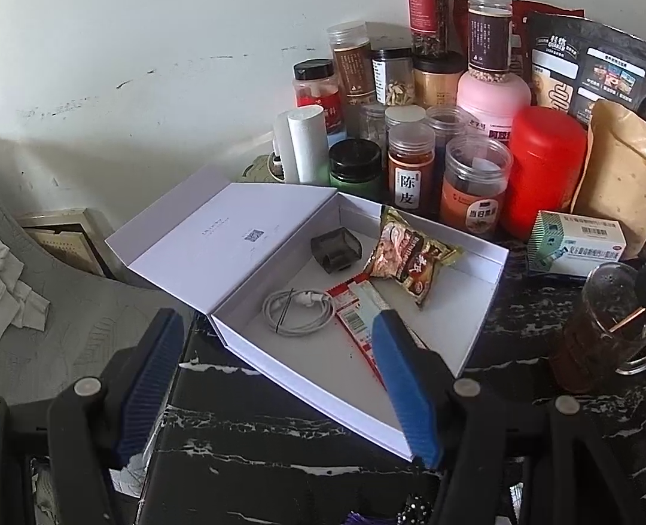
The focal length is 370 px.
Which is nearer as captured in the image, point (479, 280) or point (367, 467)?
point (367, 467)

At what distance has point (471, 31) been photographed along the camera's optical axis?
383 mm

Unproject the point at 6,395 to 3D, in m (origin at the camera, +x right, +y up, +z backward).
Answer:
(-0.672, -0.327, -0.553)

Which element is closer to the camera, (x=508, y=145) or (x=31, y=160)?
(x=508, y=145)

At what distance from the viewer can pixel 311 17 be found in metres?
0.48

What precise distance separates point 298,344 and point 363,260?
5.48 inches

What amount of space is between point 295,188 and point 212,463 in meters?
0.37

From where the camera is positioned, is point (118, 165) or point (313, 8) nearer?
point (313, 8)

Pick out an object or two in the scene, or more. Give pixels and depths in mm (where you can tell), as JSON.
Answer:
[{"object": "red canister", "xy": [544, 178], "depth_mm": 377}, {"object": "small dark case", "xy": [336, 245], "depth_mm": 442}, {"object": "coiled white cable", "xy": [298, 307]}, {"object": "small medicine carton", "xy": [576, 244], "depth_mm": 355}, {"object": "snack packet", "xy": [409, 259], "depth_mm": 390}, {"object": "black marble table", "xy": [259, 456], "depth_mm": 311}]

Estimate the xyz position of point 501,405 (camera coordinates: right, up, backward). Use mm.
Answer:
(43, -35, -77)

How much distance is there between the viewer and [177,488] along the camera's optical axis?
28.7 centimetres

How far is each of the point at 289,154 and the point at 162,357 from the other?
1.473 ft

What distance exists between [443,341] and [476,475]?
331 mm

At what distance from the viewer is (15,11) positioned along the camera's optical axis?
0.41 metres

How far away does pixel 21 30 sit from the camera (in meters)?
0.44

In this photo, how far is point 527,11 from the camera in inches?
16.05

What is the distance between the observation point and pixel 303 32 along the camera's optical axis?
0.50m

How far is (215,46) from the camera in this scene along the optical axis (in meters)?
0.52
